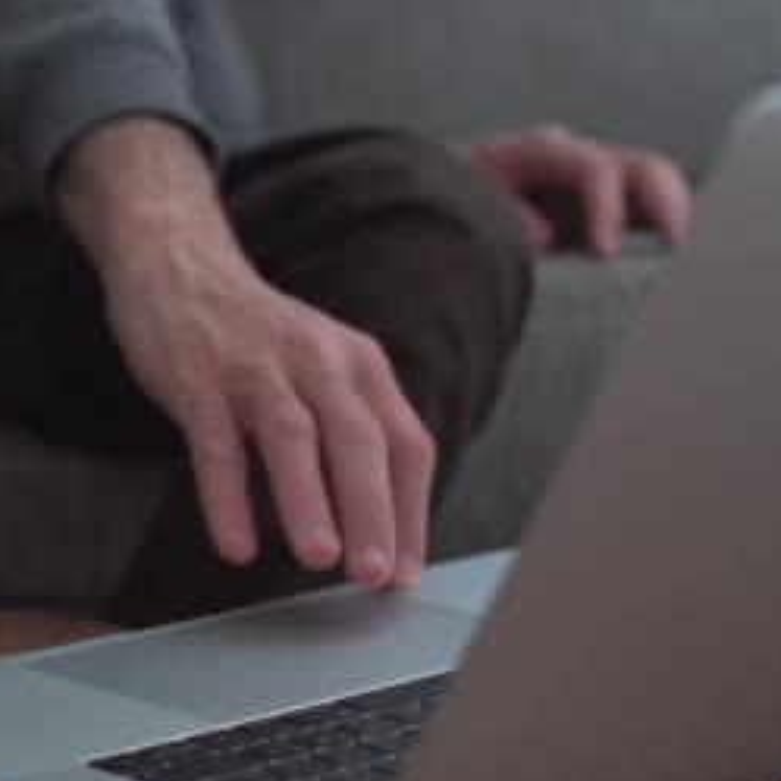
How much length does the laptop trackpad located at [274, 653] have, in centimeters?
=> 15 cm
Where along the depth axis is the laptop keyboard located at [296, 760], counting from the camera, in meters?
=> 1.15 m
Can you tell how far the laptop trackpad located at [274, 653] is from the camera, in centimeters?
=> 127 cm
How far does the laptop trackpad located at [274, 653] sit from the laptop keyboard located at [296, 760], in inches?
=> 5 in
